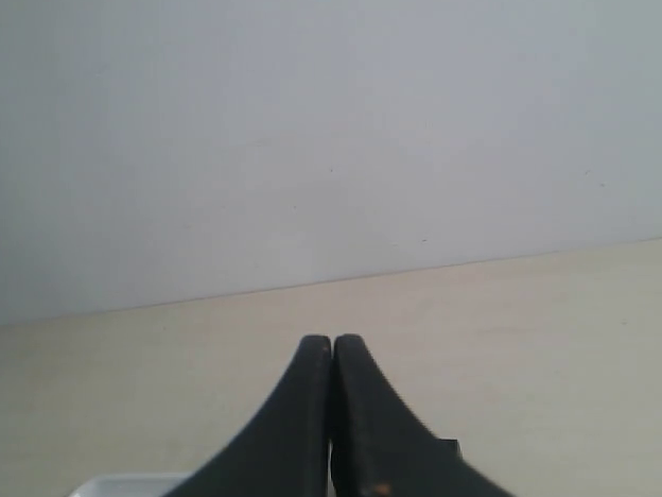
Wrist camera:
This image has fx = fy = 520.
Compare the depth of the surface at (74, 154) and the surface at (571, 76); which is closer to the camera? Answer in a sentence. I'd say the surface at (571, 76).
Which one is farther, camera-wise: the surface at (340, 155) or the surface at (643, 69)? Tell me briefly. The surface at (340, 155).
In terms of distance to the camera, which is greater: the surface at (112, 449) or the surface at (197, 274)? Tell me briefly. The surface at (197, 274), by depth.
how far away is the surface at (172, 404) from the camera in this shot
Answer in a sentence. The depth is 59.1 cm.
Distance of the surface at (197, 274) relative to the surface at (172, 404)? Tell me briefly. About 20.6 cm apart.
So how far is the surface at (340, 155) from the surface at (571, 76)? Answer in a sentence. I'd say 25.4 cm.
